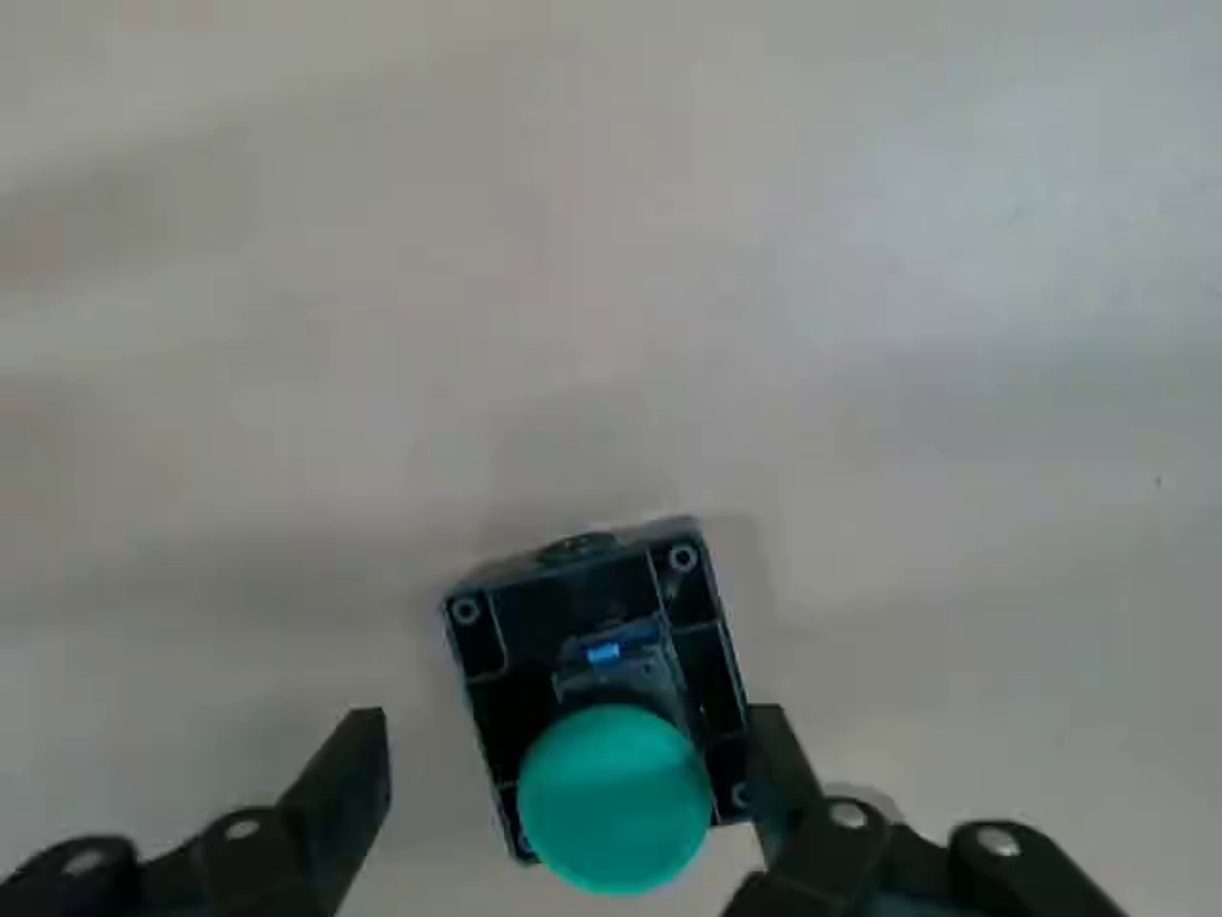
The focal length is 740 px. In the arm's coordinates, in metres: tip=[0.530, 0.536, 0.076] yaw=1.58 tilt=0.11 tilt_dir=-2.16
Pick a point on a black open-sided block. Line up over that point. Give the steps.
Black open-sided block: at (537, 619)
Where the gripper would land: (577, 707)
Gap right in the picture ≈ -0.016 m
Gap up in the picture ≈ 0.011 m
Picture right, in the arm's axes = (cos(yaw), sin(yaw)) = (cos(1.58), sin(1.58)) = (-0.009, 1.000)
Picture up, in the arm's axes = (-sin(yaw), cos(yaw)) = (-1.000, -0.009)
Move = gap right * picture right + gap up * picture up = -0.016 * (-0.009, 1.000) + 0.011 * (-1.000, -0.009) = (-0.011, -0.016) m
Goal = tip + move = (0.530, 0.536) + (-0.011, -0.016) = (0.519, 0.520) m
Length of the move = sqrt((-0.011)^2 + (-0.016)^2) = 0.019 m
Lined up before the move (within 0.02 m)? 0.019 < 0.02, so yes
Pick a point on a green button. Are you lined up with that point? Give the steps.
Green button: at (613, 788)
Where the gripper would land: (577, 707)
Gap right in the picture ≈ 0.009 m
Gap up in the picture ≈ -0.014 m
Picture right, in the arm's axes = (cos(yaw), sin(yaw)) = (cos(1.58), sin(1.58)) = (-0.009, 1.000)
Picture up, in the arm's axes = (-sin(yaw), cos(yaw)) = (-1.000, -0.009)
Move = gap right * picture right + gap up * picture up = 0.009 * (-0.009, 1.000) + (-0.014) * (-1.000, -0.009) = (0.014, 0.009) m
Goal = tip + move = (0.530, 0.536) + (0.014, 0.009) = (0.544, 0.545) m
Length of the move = sqrt(0.014^2 + 0.009^2) = 0.017 m
Lined up (within 0.02 m)? 0.017 < 0.02, so yes
